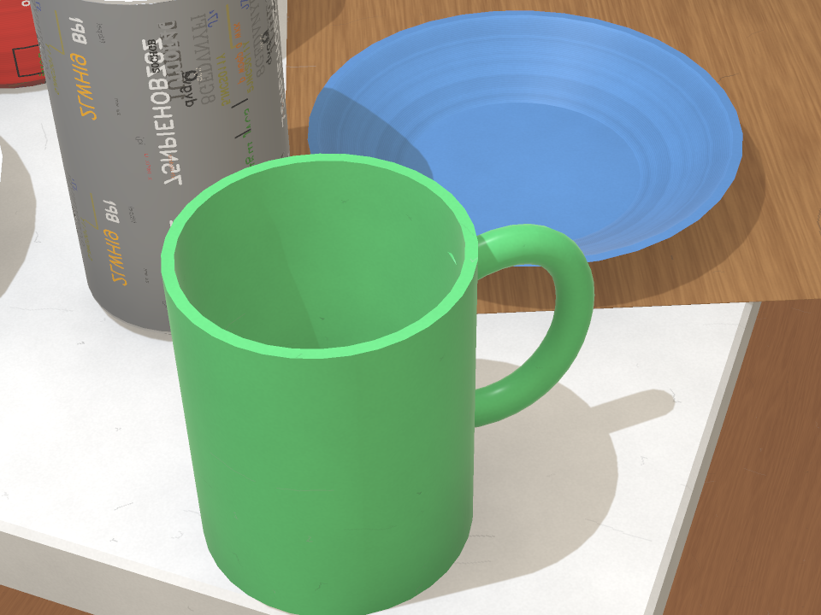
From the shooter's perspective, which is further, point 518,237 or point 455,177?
point 455,177

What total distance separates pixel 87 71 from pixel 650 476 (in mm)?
185

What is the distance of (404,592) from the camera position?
39.2 centimetres

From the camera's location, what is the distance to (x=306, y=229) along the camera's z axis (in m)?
0.395

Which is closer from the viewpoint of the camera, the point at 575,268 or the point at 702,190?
the point at 575,268

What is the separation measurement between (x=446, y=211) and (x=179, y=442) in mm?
117

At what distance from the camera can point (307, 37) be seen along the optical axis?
59.0cm

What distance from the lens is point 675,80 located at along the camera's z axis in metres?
0.533

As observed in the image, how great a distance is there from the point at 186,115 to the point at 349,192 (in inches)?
2.16

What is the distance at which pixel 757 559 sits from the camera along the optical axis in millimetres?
1426

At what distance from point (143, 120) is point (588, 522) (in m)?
0.159

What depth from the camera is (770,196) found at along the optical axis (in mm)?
515

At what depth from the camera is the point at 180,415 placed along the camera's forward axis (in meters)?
0.444

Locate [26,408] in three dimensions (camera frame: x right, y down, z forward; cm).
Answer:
(-11.0, 2.9, 44.7)

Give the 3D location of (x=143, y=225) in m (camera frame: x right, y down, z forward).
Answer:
(-0.075, -0.023, 0.436)

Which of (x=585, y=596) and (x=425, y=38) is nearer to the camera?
(x=585, y=596)

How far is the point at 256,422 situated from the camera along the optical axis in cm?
34.7
